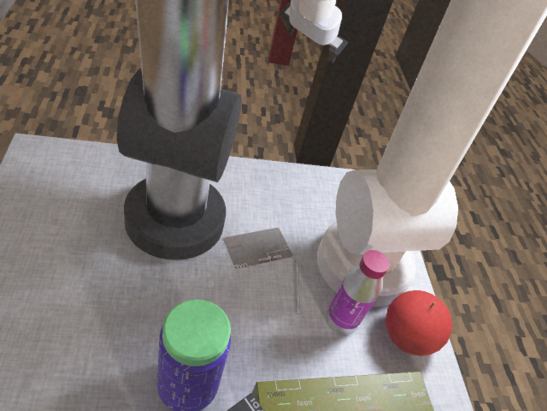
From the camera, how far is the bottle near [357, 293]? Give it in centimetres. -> ~54cm.
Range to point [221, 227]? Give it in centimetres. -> ~64cm.
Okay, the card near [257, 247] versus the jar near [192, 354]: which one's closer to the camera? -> The jar.
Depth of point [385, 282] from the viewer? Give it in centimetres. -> ~63cm.
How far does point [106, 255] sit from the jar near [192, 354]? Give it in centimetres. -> ~25cm.
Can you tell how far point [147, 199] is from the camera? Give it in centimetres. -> ~61cm.
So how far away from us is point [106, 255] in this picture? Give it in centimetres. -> ~61cm.
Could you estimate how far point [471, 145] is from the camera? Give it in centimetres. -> ~240cm.
